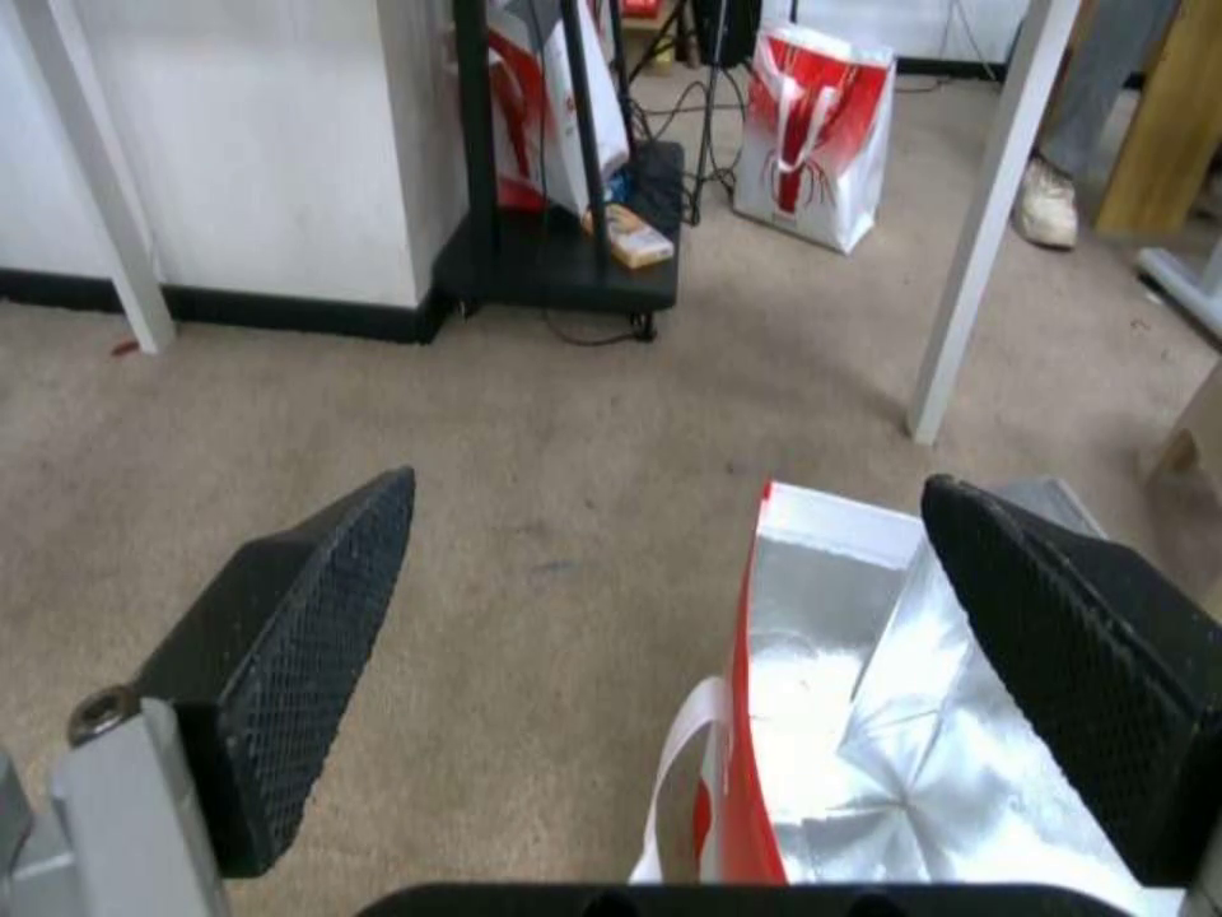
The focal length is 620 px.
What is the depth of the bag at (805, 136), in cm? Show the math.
Physical span ≈ 30.6 cm
Opposite edges: (745, 127), (886, 148)
Apparent span = √((886 − 745)² + (148 − 127)²) = 143 px
Depth = focal length × physical span / apparent span = 620 × 30.6 / 143 = 132.7 cm
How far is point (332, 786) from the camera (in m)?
0.544
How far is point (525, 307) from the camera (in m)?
1.128
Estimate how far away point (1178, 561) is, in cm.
77.3
